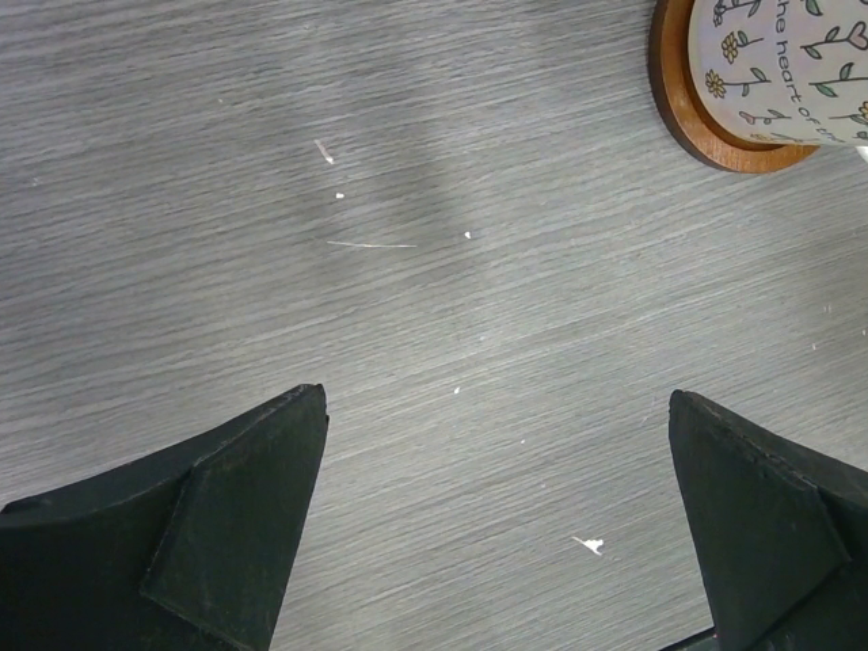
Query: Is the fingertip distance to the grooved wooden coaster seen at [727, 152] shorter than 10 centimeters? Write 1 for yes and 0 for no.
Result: 0
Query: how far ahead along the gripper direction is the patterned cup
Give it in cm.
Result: Approx. 10 centimeters
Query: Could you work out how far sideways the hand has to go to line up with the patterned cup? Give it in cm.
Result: Right 10 centimeters
